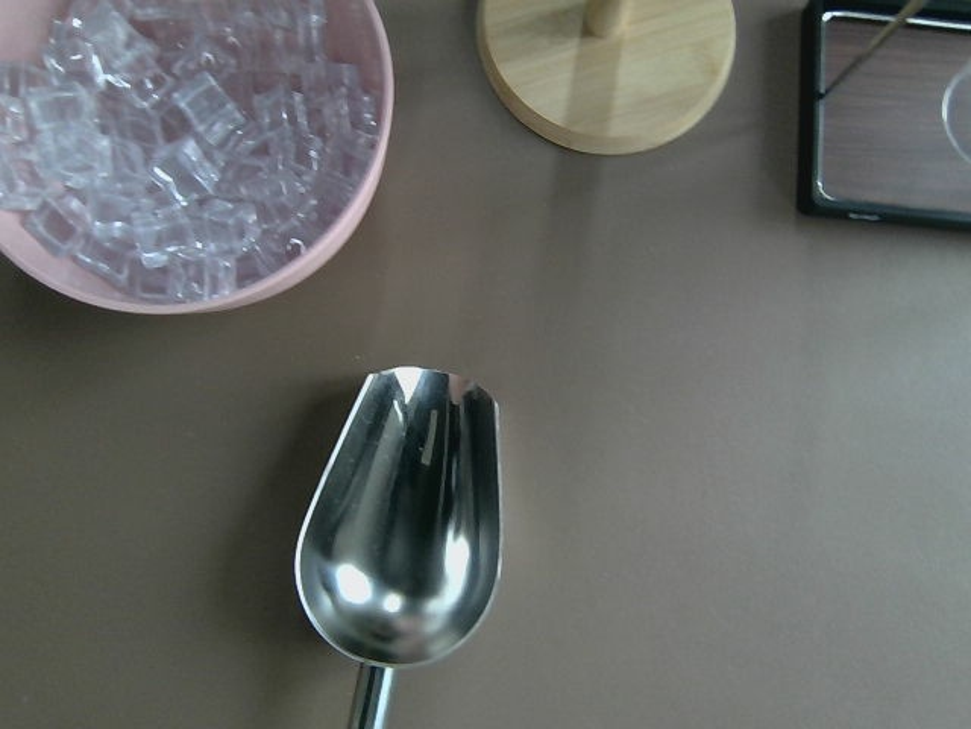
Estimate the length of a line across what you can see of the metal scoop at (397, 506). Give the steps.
Real size ≈ 14.8 cm
Endpoints: (397, 368), (397, 667)
Apparent size = 667 − 368 = 299 px
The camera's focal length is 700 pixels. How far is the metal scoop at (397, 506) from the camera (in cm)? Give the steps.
Depth = focal length × real size ÷ apparent size = 700 × 14.8 ÷ 299 = 34.6 cm
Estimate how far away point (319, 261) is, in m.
0.320
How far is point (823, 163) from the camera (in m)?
0.402
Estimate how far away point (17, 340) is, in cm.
38.9
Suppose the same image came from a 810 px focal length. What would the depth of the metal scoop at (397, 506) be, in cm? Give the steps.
Depth = focal length × real size ÷ apparent size = 810 × 14.8 ÷ 299 = 40.1 cm
